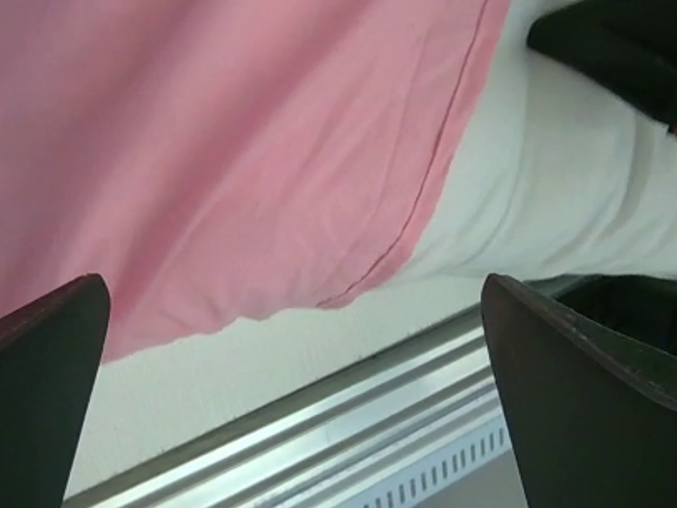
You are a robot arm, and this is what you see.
Quick one: tapping the pillowcase at (130, 52) to move it nearer the rail at (313, 435). right or left side, as seen in the image?
A. left
B. right
A. left
If detections are sorted by top-left-origin y in descending order, which comes first, the pillowcase at (130, 52) or the rail at (313, 435)?
A. the pillowcase
B. the rail
B. the rail
Is this statement false or true: the rail at (313, 435) is not to the right of the pillowcase at (130, 52)?
A. true
B. false
B. false
If someone denied that the pillowcase at (130, 52) is nearer the camera than the rail at (313, 435), would they be right or wrong?
A. wrong
B. right
A. wrong
Viewed upside down, would the rail at (313, 435) look lower in the photo than the pillowcase at (130, 52)?
A. yes
B. no
B. no
Suppose one were moved onto the camera's line of sight to the other, both keeping their distances. Which of the rail at (313, 435) or the pillowcase at (130, 52) would do the blocking?
A. the rail
B. the pillowcase
B. the pillowcase
